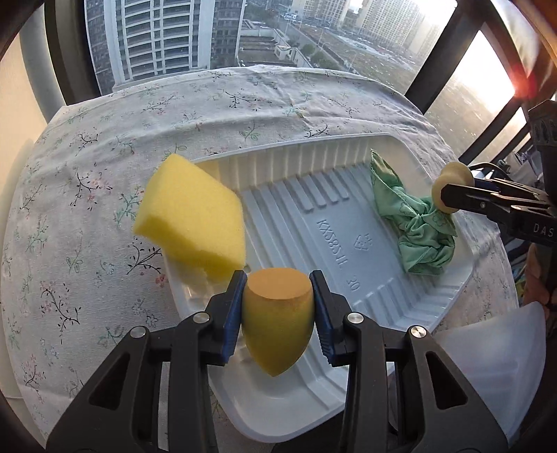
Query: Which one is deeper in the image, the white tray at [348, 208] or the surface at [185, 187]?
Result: the white tray at [348, 208]
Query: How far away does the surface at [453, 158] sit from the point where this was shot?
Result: 32.0 centimeters
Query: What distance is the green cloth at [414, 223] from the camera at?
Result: 16.6 centimeters
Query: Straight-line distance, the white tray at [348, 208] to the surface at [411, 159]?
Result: 11.9 centimeters
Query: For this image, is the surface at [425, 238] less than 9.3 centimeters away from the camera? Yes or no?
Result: no
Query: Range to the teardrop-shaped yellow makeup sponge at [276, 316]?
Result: 8.9 centimeters
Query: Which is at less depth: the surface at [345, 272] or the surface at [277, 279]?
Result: the surface at [277, 279]
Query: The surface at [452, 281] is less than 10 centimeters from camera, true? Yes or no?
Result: no
